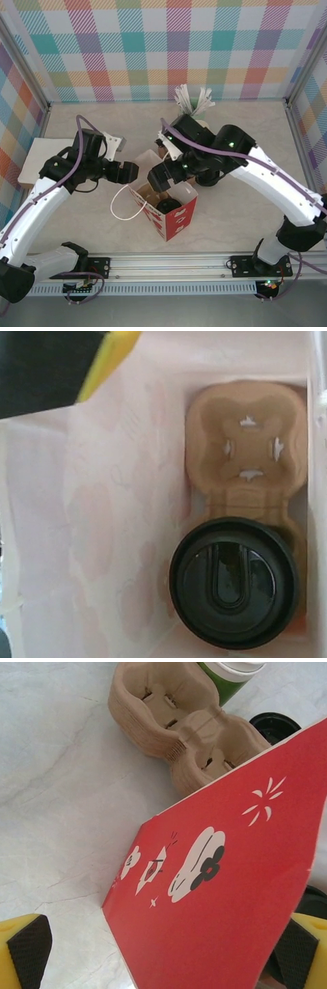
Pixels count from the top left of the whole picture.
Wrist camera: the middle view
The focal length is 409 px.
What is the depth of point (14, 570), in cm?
16.7
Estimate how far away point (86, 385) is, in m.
0.153
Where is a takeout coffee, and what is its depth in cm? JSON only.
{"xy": [233, 582], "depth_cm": 26.8}
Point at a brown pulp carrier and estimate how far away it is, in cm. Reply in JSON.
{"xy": [247, 435], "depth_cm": 36.7}
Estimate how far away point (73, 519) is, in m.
0.209
